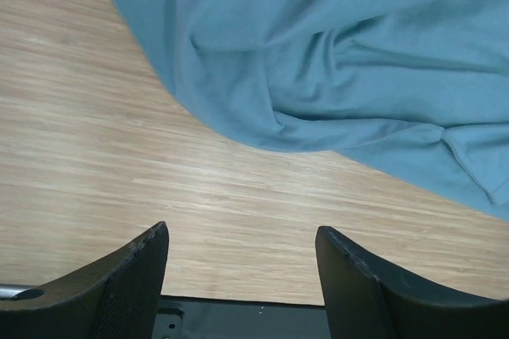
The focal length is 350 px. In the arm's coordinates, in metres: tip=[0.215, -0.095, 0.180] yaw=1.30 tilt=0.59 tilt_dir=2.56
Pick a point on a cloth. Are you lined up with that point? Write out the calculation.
Cloth: at (402, 75)
Going straight down, the gripper lands at: (208, 153)
Gap right in the image ≈ 0.178 m
Gap up in the image ≈ 0.068 m
Image right, in the arm's axes = (cos(yaw), sin(yaw)) = (cos(1.30), sin(1.30)) = (0.267, 0.964)
Image up, in the arm's axes = (-sin(yaw), cos(yaw)) = (-0.964, 0.267)
Move = gap right × image right + gap up × image up = 0.178 × (0.267, 0.964) + 0.068 × (-0.964, 0.267) = (-0.018, 0.190) m
New position = tip + move = (0.215, -0.095) + (-0.018, 0.190) = (0.197, 0.095) m
Length of the move = √((-0.018)² + 0.190²) = 0.191 m
Lined up (within 0.02 m)? 0.191 ≥ 0.02, so no
